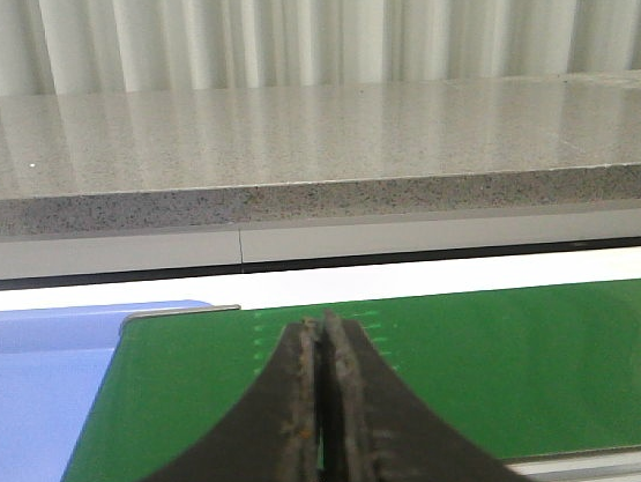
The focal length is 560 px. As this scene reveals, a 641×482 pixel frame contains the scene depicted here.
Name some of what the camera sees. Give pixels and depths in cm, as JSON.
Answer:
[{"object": "belt", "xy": [502, 360], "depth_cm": 32.7}]

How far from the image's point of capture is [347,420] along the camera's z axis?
0.272ft

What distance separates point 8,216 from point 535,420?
1.554 ft

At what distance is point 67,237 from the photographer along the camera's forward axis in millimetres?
540

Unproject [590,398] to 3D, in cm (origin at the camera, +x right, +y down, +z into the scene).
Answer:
(13.8, 8.0, 29.4)

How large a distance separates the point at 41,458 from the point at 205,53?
2.599 feet

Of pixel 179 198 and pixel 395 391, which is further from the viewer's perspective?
pixel 179 198

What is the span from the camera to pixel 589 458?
261mm

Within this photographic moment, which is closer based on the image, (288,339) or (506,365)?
(288,339)

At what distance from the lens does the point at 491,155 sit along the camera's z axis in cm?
60.0

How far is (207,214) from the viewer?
1.779 ft

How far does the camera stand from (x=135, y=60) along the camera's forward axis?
99.4cm

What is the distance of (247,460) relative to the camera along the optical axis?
6.8cm

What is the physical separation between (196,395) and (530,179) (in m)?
0.400

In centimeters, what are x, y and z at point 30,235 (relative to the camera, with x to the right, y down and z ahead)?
(-27.2, -0.6, 53.5)

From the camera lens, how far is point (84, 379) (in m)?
0.418

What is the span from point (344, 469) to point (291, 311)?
0.300 m

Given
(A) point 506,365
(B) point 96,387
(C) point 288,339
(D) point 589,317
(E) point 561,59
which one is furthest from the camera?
(E) point 561,59
